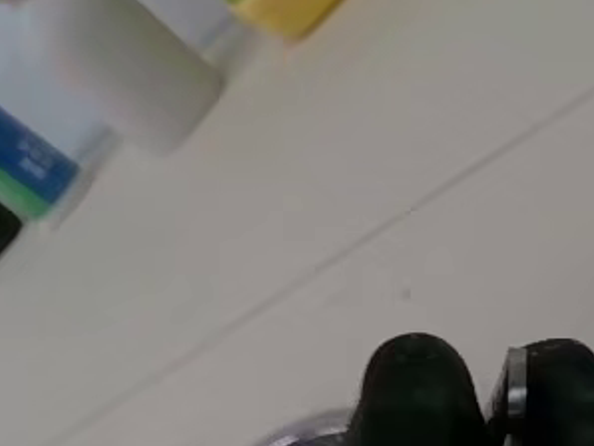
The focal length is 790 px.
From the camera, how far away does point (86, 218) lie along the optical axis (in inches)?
25.76

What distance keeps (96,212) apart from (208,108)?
13.6cm

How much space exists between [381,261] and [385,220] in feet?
0.074

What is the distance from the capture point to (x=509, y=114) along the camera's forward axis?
287mm

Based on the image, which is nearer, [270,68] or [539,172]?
[539,172]

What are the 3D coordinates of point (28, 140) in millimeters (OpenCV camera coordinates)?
(-221, -67, 697)

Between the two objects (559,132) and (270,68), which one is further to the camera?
(270,68)

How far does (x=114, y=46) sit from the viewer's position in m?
0.550

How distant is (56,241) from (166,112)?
0.593ft

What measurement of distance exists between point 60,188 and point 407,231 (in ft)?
1.565

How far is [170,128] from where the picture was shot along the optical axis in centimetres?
57.3

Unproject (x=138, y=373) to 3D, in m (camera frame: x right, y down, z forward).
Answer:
(-0.076, 0.074, 0.388)

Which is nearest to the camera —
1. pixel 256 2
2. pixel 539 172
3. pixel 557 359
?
pixel 557 359

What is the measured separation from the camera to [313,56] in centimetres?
48.9

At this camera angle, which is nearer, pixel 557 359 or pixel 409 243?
pixel 557 359

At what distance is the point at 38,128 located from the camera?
0.806 m

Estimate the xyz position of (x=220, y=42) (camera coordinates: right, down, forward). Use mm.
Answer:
(-61, -148, 682)

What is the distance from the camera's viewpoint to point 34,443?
0.433 metres

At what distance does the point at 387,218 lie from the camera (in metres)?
0.304

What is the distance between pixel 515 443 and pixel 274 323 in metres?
0.237

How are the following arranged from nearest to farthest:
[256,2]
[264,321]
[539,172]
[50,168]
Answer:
1. [539,172]
2. [264,321]
3. [256,2]
4. [50,168]

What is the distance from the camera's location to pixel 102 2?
547 mm

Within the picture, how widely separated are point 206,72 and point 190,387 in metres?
0.300
